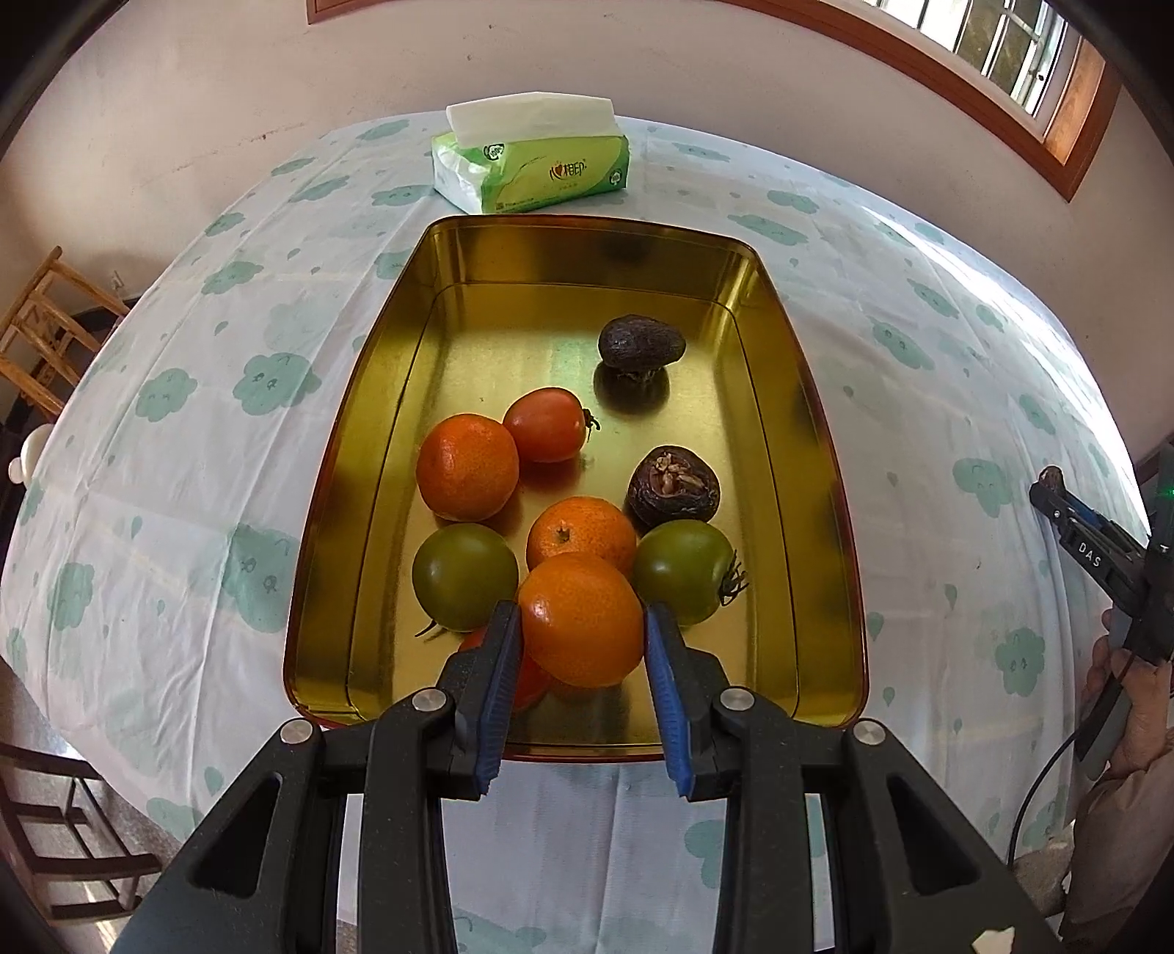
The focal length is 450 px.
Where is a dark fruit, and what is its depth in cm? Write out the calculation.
Pixel: (674, 485)
Endpoints: (628, 489), (717, 479)
Apparent size = sqrt((717 - 628)^2 + (489 - 479)^2) = 90 px
Real size: about 3.5 cm
Distance = focal length * real size / apparent size = 450 * 3.5 / 90 = 17.5 cm
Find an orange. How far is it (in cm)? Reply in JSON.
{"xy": [467, 465], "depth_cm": 15.1}
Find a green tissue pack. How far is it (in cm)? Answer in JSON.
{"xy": [507, 153], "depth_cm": 23.9}
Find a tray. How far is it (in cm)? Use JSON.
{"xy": [499, 306], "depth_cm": 23.2}
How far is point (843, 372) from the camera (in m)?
0.238
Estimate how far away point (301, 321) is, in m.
0.225
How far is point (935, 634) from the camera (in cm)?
16.8
